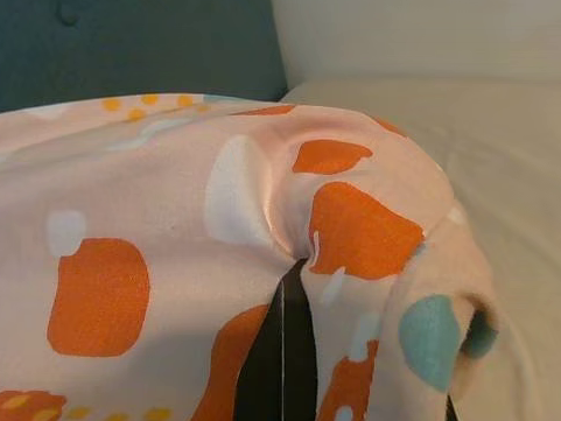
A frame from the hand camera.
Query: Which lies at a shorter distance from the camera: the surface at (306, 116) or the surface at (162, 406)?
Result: The surface at (162, 406)
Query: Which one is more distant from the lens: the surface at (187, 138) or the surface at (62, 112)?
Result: The surface at (62, 112)
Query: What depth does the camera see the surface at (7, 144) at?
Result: 0.146 m
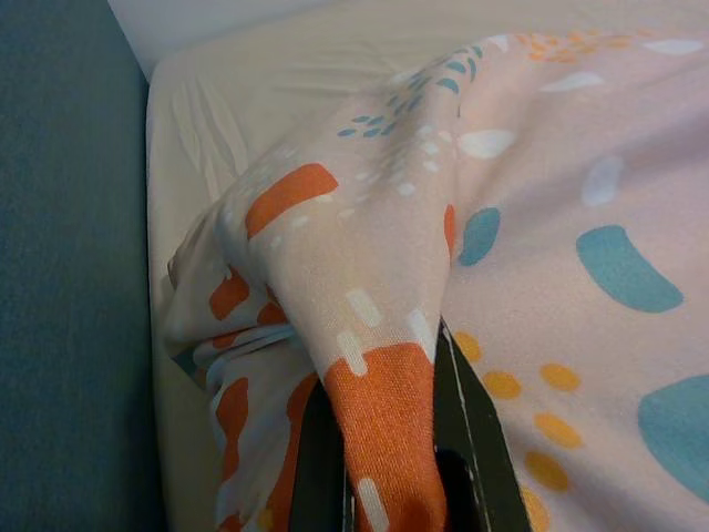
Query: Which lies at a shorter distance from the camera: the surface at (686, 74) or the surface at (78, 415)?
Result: The surface at (686, 74)
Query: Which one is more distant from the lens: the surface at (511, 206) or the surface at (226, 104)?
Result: The surface at (226, 104)
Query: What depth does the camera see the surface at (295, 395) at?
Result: 0.111 m
